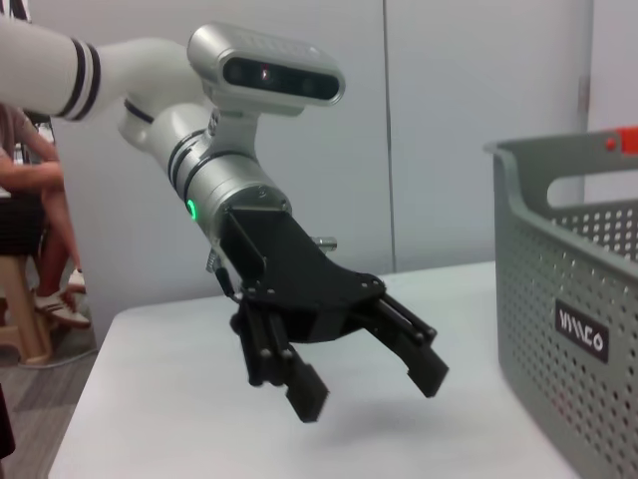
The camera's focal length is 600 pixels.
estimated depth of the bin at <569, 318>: 36.6 cm
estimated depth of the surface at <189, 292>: 79.2 cm
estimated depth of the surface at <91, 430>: 48.0 cm
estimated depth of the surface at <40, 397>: 194.7 cm
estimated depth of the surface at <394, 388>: 50.3 cm
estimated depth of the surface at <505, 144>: 48.6 cm
